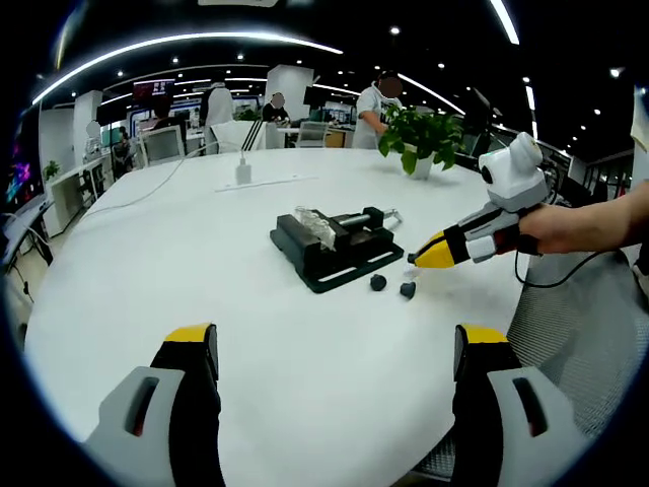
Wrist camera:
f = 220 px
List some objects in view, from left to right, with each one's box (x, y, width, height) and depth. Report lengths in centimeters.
white power adapter: [235, 152, 16, 33], 48.0 cm
black bench vise: [270, 207, 134, 86], 27.3 cm
gray mesh chair: [296, 122, 33, 26], 313.6 cm
computer monitor: [303, 86, 24, 23], 362.0 cm
small black knob: [370, 274, 16, 17], 22.9 cm
green potted plant: [378, 107, 84, 73], 68.2 cm
small black knob: [400, 282, 16, 17], 22.1 cm

